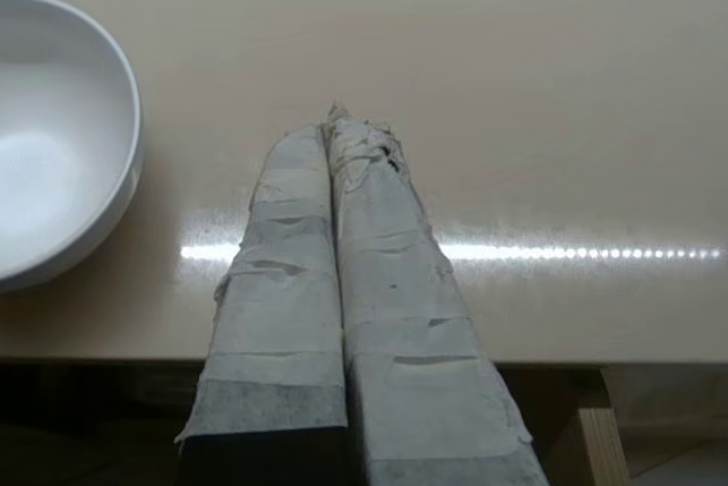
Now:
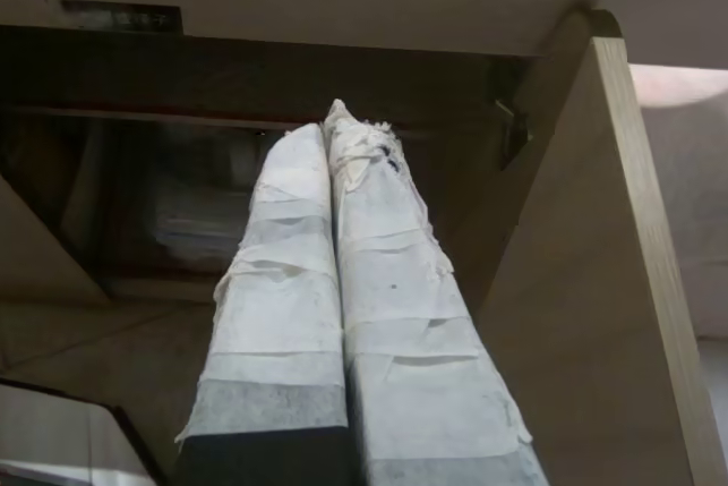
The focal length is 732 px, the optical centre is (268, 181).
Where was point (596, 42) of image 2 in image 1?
[576, 418]
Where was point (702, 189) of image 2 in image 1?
hidden
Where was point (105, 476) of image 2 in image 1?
out of view
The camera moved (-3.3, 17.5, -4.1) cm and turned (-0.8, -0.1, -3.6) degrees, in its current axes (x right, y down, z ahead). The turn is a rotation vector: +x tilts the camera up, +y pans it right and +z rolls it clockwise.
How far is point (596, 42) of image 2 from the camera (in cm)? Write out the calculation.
Same point in image 1: (576, 418)
Lens distortion: small
Corrected for the turn = (576, 418) rotated by (0.8, 0.1, 3.6) degrees = (561, 426)
Shift in y = 426 - 42 = 384 px
Pixels from centre = 426 - 181 = 245 px
Depth = (focal length * move down - pixels from centre * move ahead) / shift = (732 * 17.5 - 245 * (-4.1)) / 384 = (12810 - (-1004.5)) / 384 = 13814.5 / 384 = 36.0 cm
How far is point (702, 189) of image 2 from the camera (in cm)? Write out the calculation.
Same point in image 1: hidden, so can't triangulate
Estimated depth ~ 73.6 cm
